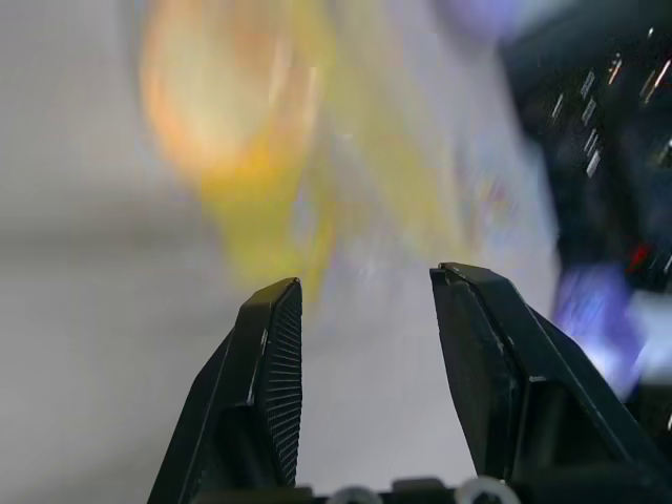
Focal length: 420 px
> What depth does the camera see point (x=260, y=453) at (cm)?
6.6
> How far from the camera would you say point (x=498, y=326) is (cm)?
6.7
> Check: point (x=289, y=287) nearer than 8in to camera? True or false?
true
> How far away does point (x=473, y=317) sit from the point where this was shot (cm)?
7.1
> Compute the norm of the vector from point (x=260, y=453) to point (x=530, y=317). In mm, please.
50
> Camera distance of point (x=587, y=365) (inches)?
2.5
